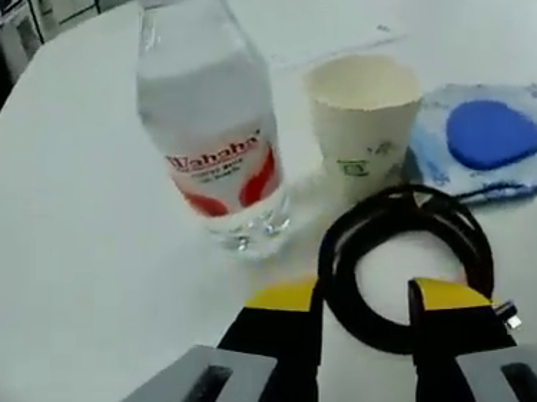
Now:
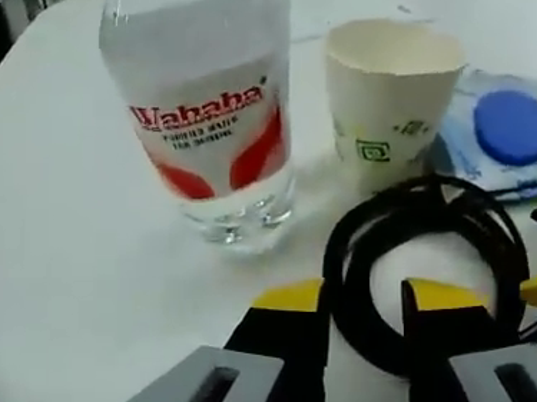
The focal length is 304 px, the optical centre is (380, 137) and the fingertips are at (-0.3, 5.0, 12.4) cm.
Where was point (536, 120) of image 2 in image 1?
[505, 126]
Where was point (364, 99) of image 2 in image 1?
[341, 129]
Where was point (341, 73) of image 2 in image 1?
[321, 108]
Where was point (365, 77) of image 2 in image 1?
[341, 113]
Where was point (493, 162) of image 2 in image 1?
[462, 168]
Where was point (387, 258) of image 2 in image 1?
[370, 255]
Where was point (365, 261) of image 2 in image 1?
[351, 260]
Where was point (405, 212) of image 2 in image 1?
[383, 216]
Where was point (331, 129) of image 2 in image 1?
[317, 149]
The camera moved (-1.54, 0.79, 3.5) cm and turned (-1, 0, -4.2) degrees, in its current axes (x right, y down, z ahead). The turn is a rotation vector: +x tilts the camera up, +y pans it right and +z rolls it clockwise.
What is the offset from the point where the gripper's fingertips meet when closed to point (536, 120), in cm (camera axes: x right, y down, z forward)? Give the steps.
In image 1: (505, 126)
Lens distortion: too large to triangulate
Depth by eye ≈ 24.7 cm
Right of the camera ≈ 14.0 cm
Down from the camera ≈ -1.5 cm
From the fingertips = (right, down, depth) - fingertips = (14.0, -1.5, 24.7) - (-0.3, 5.0, 12.4) = (14.3, -6.5, 12.3) cm
Between the fingers? no
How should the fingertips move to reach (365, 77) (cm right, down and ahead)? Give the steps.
In image 1: (341, 113)
Lens distortion: small
Without the rotation = (341, 113) rotated by (1, 0, 4.2) degrees = (343, 105)
Parallax in y = 105 - 77 = 28 px
Pixels from centre = 105 - 137 = -32 px
Depth = (focal length × move down - pixels from centre × move ahead) / parallax = (304 × 0.79 - (-32) × 3.5) / 28 = (240.16 - (-112)) / 28 = 352.16 / 28 = 12.6 cm
Right of the camera = (x - centre x) × depth / focal length = (365 - 380) × 12.6 / 304 = -0.6 cm
Down from the camera = (y - centre y) × depth / focal length = (77 - 137) × 12.6 / 304 = -2.5 cm
From the fingertips = (right, down, depth) - fingertips = (-0.6, -2.5, 12.6) - (-0.3, 5.0, 12.4) = (-0.3, -7.5, 0.2) cm
Between the fingers? no
